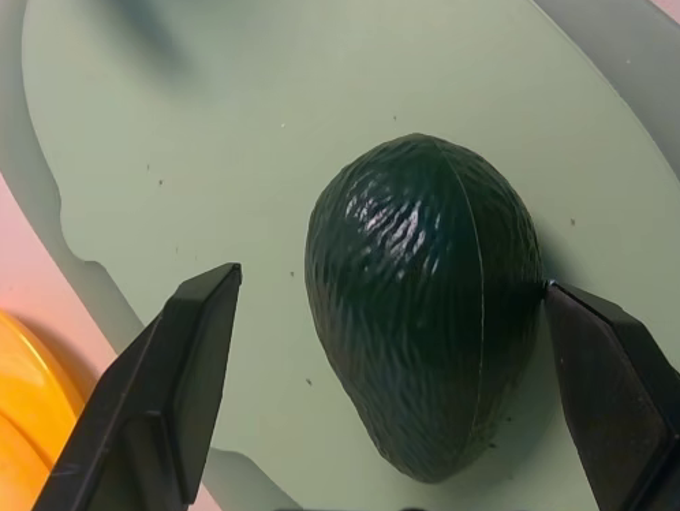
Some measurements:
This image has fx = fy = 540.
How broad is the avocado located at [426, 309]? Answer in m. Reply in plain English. To grasp the avocado located at [426, 309], the gripper must open about 0.058 m.
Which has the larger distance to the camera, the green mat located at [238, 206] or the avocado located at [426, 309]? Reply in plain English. Looking at the green mat located at [238, 206] and the avocado located at [426, 309], the one further back is the green mat.
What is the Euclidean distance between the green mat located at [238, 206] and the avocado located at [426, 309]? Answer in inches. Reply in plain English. The distance of the green mat located at [238, 206] from the avocado located at [426, 309] is about 4.8 in.
